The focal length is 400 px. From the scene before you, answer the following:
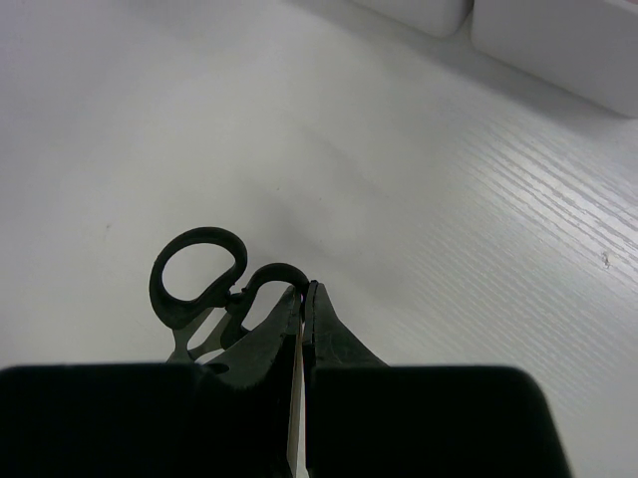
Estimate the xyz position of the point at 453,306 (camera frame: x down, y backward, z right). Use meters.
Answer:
(0.033, -0.203, 0.068)

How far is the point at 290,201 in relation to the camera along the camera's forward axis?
22.8 centimetres

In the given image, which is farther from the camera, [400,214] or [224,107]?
[224,107]

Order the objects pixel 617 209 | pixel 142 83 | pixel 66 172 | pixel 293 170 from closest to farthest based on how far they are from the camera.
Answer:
pixel 617 209, pixel 293 170, pixel 142 83, pixel 66 172

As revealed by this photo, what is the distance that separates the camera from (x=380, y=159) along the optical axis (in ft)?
0.70

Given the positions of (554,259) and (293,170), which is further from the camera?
(293,170)

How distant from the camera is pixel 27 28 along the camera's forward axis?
285 mm

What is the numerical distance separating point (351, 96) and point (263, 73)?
56 millimetres

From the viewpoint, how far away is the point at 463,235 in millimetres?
201

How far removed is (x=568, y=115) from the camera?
18.6cm

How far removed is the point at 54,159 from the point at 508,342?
1.039 ft

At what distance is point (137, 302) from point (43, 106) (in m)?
0.16

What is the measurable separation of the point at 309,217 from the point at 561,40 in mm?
140

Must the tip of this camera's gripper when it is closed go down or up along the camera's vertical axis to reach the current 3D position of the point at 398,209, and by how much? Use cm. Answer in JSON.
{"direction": "up", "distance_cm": 3.6}

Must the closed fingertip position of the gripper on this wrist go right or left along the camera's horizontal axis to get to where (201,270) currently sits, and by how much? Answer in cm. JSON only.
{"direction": "left", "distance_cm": 6.9}

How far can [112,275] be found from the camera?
0.873 feet

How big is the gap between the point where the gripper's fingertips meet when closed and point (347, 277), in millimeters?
73

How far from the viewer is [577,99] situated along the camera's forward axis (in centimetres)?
18.5

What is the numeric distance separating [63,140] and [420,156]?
0.25 meters

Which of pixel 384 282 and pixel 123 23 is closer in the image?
pixel 384 282

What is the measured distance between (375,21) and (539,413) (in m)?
0.23

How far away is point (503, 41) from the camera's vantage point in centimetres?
17.8

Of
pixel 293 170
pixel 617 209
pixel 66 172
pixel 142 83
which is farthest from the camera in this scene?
pixel 66 172

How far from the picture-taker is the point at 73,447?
30 millimetres

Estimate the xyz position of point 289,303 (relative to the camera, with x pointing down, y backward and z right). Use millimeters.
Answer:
(19, -121, -10)

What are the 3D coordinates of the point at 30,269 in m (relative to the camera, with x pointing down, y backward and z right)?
(0.020, -0.288, -0.215)

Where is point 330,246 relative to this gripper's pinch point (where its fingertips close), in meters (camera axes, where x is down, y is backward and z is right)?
(-0.017, -0.072, 0.010)
